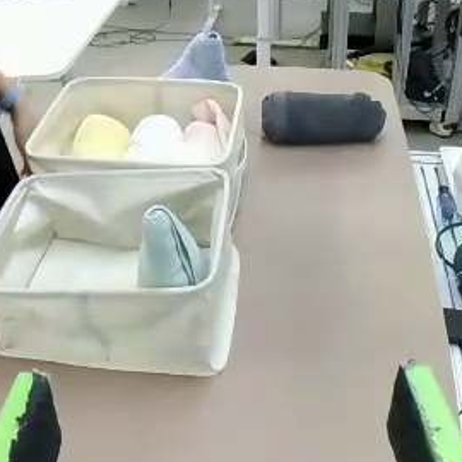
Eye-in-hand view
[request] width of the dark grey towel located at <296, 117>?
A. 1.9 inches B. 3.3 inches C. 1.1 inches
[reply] B
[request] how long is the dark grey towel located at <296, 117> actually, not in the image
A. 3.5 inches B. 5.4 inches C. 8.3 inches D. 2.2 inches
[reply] C
